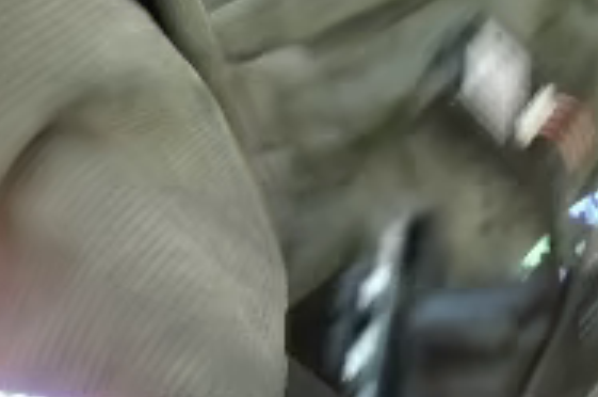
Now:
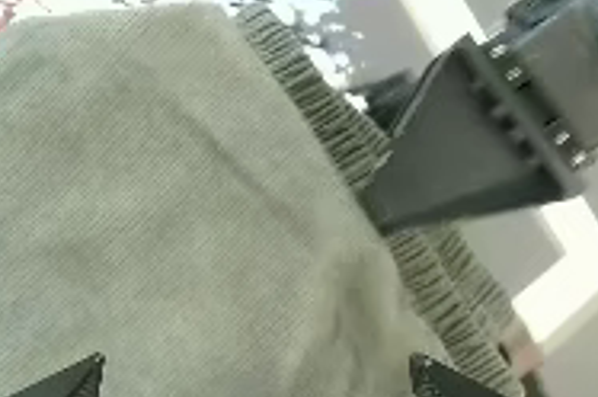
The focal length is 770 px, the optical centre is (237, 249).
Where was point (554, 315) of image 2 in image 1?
out of view
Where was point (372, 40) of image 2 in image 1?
out of view
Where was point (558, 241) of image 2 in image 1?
out of view
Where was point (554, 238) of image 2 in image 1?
out of view
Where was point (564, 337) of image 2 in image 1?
out of view
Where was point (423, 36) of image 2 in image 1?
out of view
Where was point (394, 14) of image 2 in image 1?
out of view
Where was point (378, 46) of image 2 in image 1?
out of view
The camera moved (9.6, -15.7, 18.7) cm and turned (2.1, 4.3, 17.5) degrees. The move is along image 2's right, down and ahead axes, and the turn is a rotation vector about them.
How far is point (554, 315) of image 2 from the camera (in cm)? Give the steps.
Match in image 1: out of view, so can't triangulate
Depth by eye ≈ 37.4 cm
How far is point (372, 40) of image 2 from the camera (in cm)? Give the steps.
Match in image 1: out of view, so can't triangulate
Depth by eye ≈ 36.2 cm
